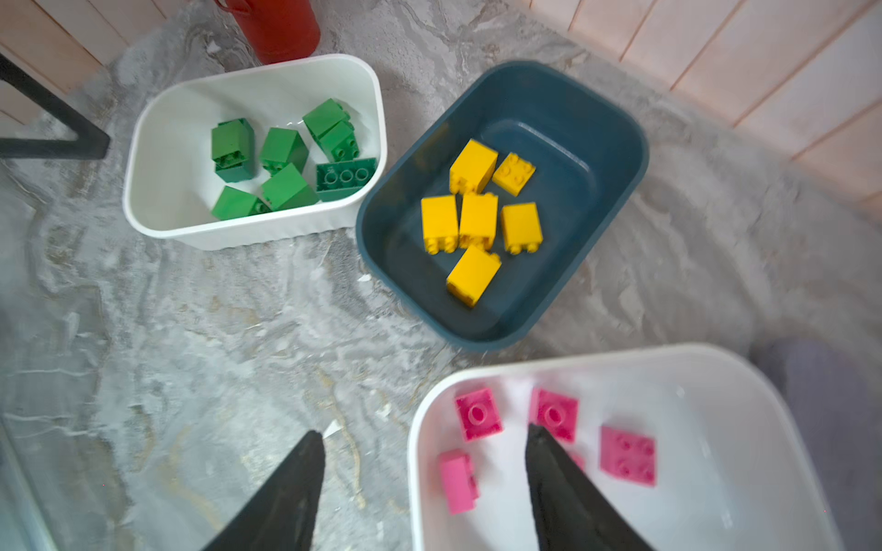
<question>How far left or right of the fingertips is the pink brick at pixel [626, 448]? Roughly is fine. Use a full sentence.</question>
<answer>Relative to the jaws, the side-to-side position of the pink brick at pixel [626, 448] is 6 inches to the right.</answer>
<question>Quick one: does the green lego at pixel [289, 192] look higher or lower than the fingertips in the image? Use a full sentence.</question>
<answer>The green lego at pixel [289, 192] is higher in the image.</answer>
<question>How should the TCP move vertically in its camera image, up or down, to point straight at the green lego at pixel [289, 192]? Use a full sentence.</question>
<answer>Per the wrist feed, pointing the jaws at the green lego at pixel [289, 192] needs a move up.</answer>
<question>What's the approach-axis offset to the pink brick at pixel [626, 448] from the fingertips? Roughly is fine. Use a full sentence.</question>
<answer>Along the tool axis, the pink brick at pixel [626, 448] sits beyond the tool tip by 3 inches.</answer>
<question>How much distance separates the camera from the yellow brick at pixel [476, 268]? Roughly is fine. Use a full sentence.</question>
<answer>From where the picture was taken, the yellow brick at pixel [476, 268] is about 11 inches away.</answer>
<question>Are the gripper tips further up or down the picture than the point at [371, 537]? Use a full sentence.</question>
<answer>In the picture, the gripper tips appear further up.</answer>
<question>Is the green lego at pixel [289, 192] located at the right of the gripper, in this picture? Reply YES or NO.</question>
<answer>NO</answer>
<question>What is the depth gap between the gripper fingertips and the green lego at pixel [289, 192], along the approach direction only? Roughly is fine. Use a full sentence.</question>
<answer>Along where the gripper points, the separation between its tips and the green lego at pixel [289, 192] is 10 inches.</answer>
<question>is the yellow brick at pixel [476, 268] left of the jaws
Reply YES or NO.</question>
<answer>NO</answer>
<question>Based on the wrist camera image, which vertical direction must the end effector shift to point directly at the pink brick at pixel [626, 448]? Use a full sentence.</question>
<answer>Judging by the wrist camera, the tool tip reaches alignment with the pink brick at pixel [626, 448] by moving down.</answer>
